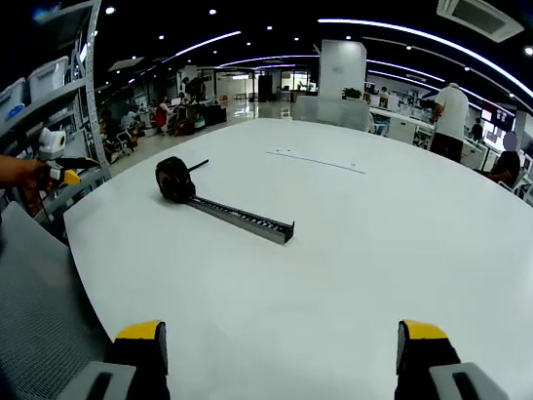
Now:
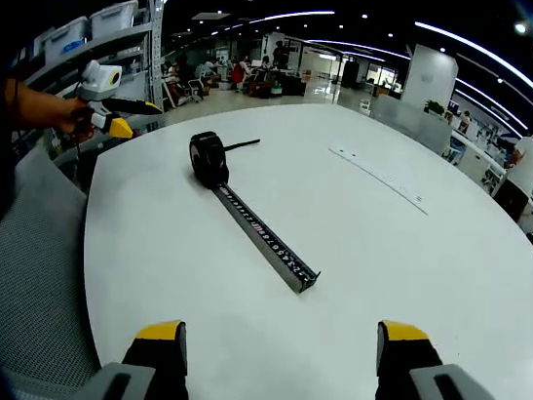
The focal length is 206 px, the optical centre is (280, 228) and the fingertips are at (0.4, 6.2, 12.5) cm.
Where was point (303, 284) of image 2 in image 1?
[286, 234]
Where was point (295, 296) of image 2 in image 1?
[280, 246]
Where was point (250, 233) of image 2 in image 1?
[231, 219]
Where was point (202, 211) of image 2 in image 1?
[182, 220]
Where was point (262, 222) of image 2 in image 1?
[236, 209]
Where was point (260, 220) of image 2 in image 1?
[234, 208]
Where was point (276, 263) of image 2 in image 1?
[258, 231]
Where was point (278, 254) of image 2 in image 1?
[257, 224]
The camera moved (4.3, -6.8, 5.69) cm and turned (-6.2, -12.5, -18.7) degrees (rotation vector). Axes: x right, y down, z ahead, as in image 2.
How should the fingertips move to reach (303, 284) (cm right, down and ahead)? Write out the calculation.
Same point in image 1: (286, 234)
Lens distortion: small
Without the rotation = (286, 234) rotated by (6.2, 12.5, 18.7) degrees = (333, 221)
Disparity in y = 221 - 284 = -63 px
Pixels from centre = 221 - 228 = -7 px
Depth = (focal length · move down - pixels from centre · move ahead) / disparity = (206 · (-6.8) - (-7) · 5.69) / (-63) = (-1400.8 - (-39.83)) / (-63) = -1360.97 / (-63) = 21.6 cm
Right of the camera ≈ 2.5 cm
Down from the camera ≈ 6.1 cm
Offset = (right, down, depth) - fingertips = (2.5, 6.1, 21.6) - (0.4, 6.2, 12.5) = (2.1, -0.1, 9.1) cm
Between the fingers? no
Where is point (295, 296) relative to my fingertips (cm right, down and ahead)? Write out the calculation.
Same point in image 1: (280, 246)
Lens distortion: small
Without the rotation = (280, 246) rotated by (6.2, 12.5, 18.7) degrees = (323, 231)
Disparity in y = 231 - 296 = -65 px
Pixels from centre = 231 - 228 = 3 px
Depth = (focal length · move down - pixels from centre · move ahead) / disparity = (206 · (-6.8) - 3 · 5.69) / (-65) = (-1400.8 - 17.07) / (-65) = -1417.87 / (-65) = 21.8 cm
Right of the camera ≈ 1.6 cm
Down from the camera ≈ 7.4 cm
Offset = (right, down, depth) - fingertips = (1.6, 7.4, 21.8) - (0.4, 6.2, 12.5) = (1.2, 1.2, 9.3) cm
Between the fingers? no
